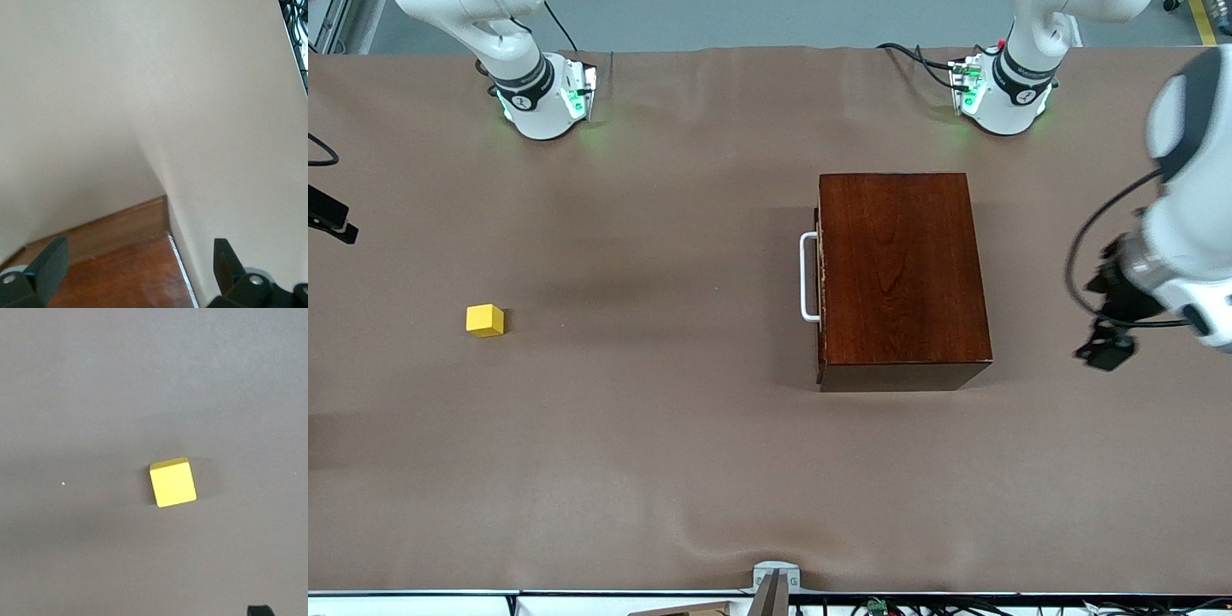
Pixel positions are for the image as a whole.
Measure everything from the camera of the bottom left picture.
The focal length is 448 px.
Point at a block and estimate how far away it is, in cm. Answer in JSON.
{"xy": [172, 484], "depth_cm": 55.8}
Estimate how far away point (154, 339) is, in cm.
57.5
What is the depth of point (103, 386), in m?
0.587
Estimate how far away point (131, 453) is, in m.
0.599
